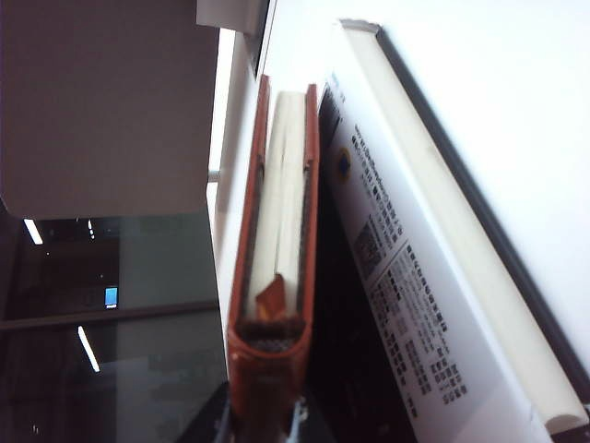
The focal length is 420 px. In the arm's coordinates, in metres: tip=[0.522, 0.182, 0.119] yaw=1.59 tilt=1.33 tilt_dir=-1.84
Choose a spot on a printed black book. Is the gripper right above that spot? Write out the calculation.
Printed black book: pixel (406, 278)
Where the gripper would land: (476, 353)
Offset right in the picture ~ -0.034 m
Offset up in the picture ~ 0.007 m
Picture right, in the arm's axes = (cos(yaw), sin(yaw)) = (cos(1.59), sin(1.59)) = (-0.019, 1.000)
Picture up, in the arm's axes = (-sin(yaw), cos(yaw)) = (-1.000, -0.019)
Move = offset right * picture right + offset up * picture up = -0.034 * (-0.019, 1.000) + 0.007 * (-1.000, -0.019) = (-0.006, -0.034) m
New position = tip + move = (0.522, 0.182) + (-0.006, -0.034) = (0.516, 0.148) m
Length of the move = sqrt((-0.006)**2 + (-0.034)**2) = 0.035 m
Lined up (within 0.02 m)? 0.035 >= 0.02, so no
